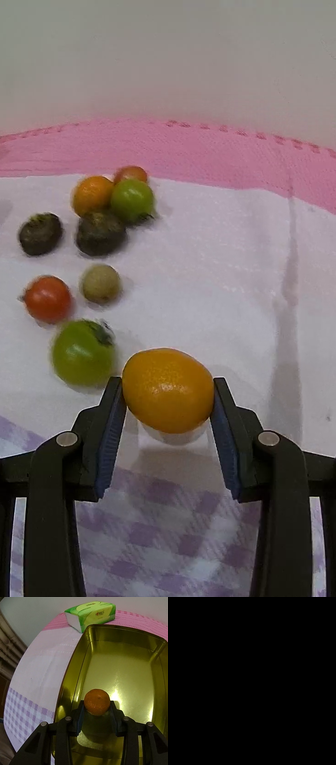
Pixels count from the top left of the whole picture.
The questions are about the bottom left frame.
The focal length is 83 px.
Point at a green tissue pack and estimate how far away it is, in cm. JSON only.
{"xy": [92, 612], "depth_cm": 15.9}
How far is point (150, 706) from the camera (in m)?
0.119
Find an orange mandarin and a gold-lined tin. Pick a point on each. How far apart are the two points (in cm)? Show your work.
Orange mandarin: at (97, 704), depth ≈ 9.7 cm
Gold-lined tin: at (136, 673), depth ≈ 14.3 cm
Offset across the image ≈ 8.6 cm
Depth offset = 14.3 - 9.7 = 4.6 cm
Straight-line distance = √(offset across the image² + depth offset²) = √(8.6² + 4.6²) = 9.8 cm
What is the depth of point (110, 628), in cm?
14.1
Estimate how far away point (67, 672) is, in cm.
10.1
